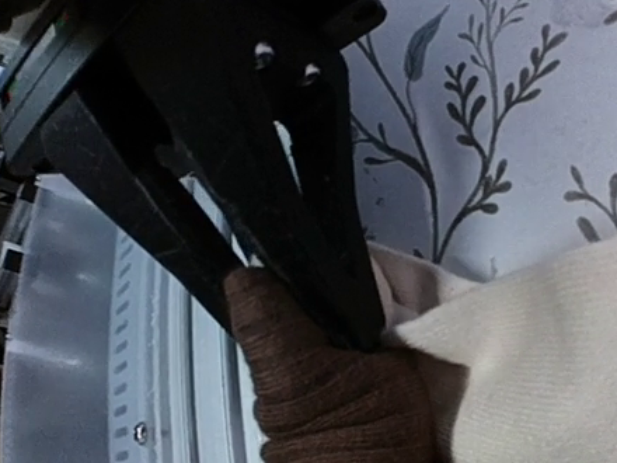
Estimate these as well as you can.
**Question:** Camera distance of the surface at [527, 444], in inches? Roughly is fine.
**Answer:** About 3 in from the camera.

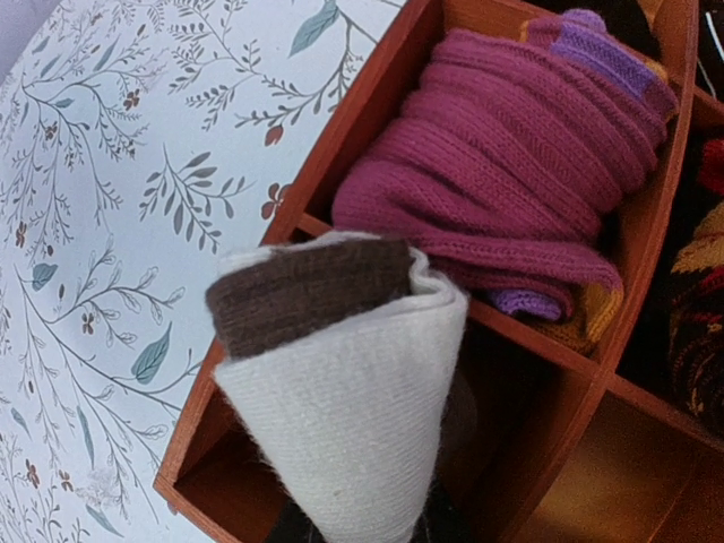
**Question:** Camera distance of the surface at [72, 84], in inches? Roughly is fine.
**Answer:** About 8 in from the camera.

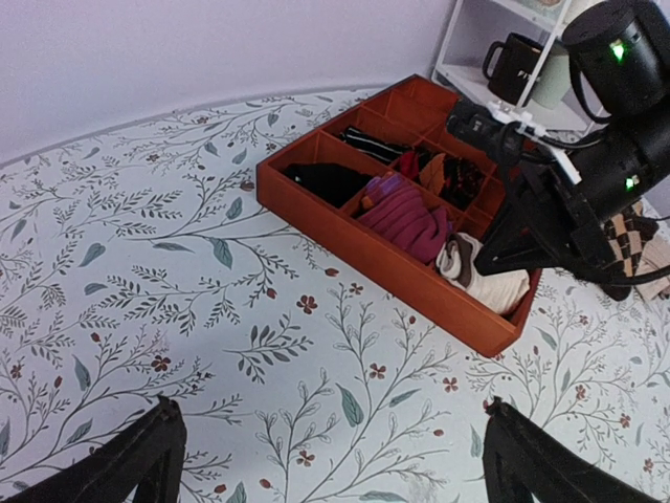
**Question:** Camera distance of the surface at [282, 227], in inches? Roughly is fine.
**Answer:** About 13 in from the camera.

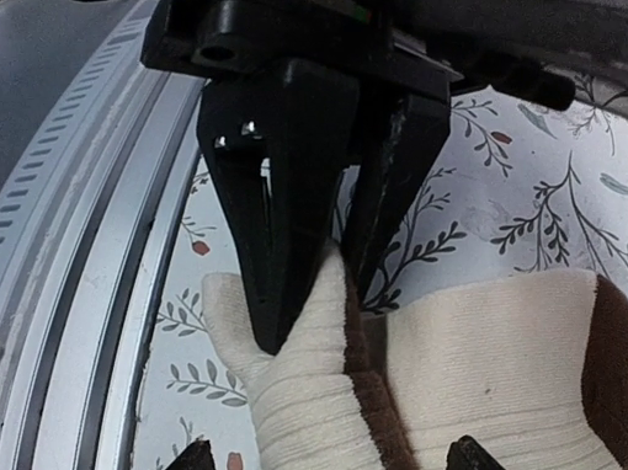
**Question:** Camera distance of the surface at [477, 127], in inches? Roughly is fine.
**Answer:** About 8 in from the camera.

